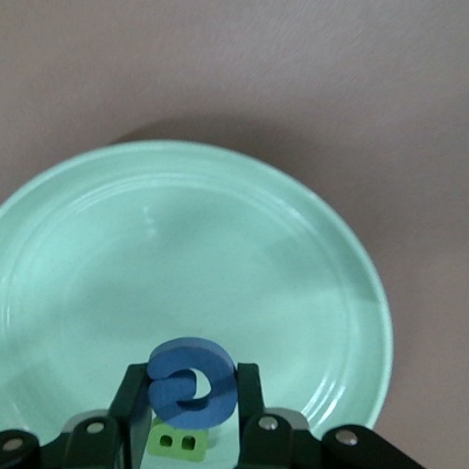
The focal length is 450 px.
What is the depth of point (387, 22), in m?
0.19
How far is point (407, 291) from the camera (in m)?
0.22
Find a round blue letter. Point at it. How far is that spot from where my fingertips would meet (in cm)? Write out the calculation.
Where the fingertips would meet: pixel (192, 387), depth ≈ 16.4 cm
Round blue letter: pixel (191, 383), depth ≈ 14.9 cm
Forward = object depth − fingertip depth = 14.9 − 16.4 = -1.5 cm
Right of the fingertips ≈ 0.1 cm
Down from the fingertips ≈ -0.7 cm
Distance = √(forward² + right² + down²) = √((-1.5)² + 0.1² + (-0.7)²) = 1.7 cm
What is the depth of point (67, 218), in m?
0.21
